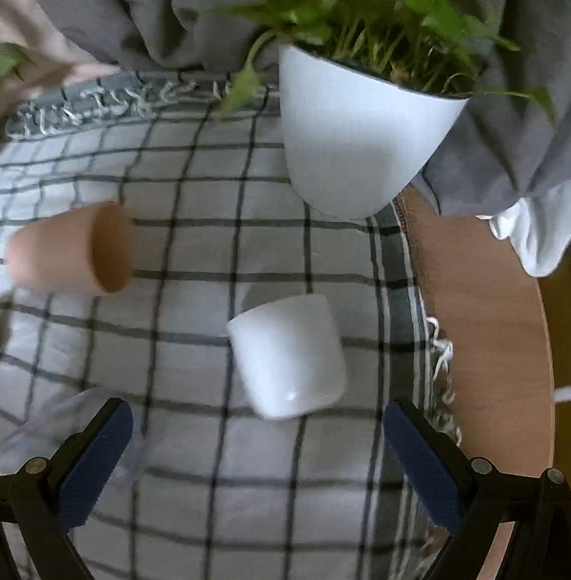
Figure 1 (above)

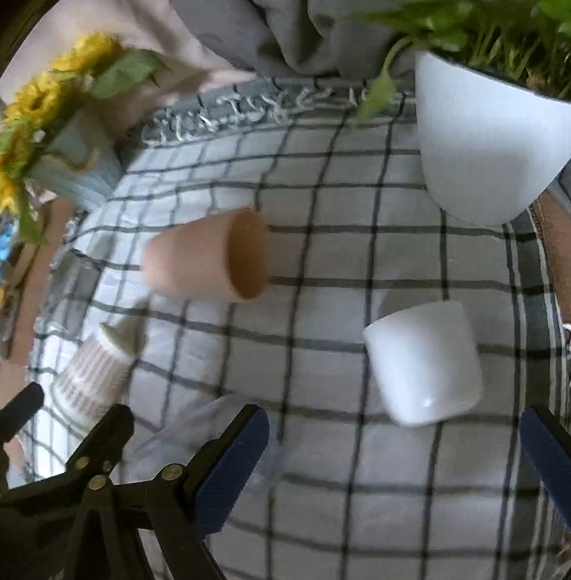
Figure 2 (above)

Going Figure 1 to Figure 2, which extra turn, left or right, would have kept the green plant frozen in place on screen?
right
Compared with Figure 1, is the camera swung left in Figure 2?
yes
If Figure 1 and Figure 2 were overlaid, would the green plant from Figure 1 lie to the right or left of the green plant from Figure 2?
left
